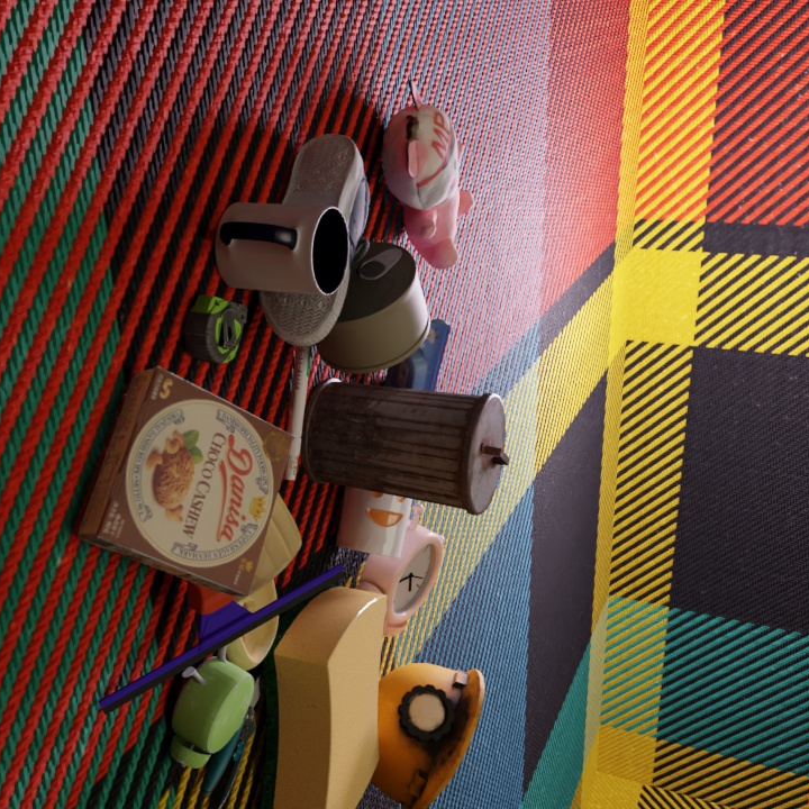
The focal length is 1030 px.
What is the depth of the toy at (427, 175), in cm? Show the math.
Edge pixels: (412, 82), (456, 262)
True size across the line of sight ≈ 22.6 cm
Size in pixels = √((456 - 412)² + (262 - 82)²) = 185 px
Distance from the camera = focal length · true size / size in pixels = 1030 · 22.6 / 185 = 125.8 cm
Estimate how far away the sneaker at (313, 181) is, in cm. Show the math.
Edge pixels: (346, 136), (286, 343)
True size across the line of sight ≈ 21.4 cm
Size in pixels = √((346 - 286)² + (343 - 136)²) = 216 px
Distance from the camera = focal length · true size / size in pixels = 1030 · 21.4 / 216 = 102.0 cm
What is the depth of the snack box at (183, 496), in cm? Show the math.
Edge pixels: (222, 398), (158, 569)
True size across the line of sight ≈ 14.8 cm
Size in pixels = √((222 - 158)² + (569 - 398)²) = 183 px
Distance from the camera = focal length · true size / size in pixels = 1030 · 14.8 / 183 = 83.3 cm
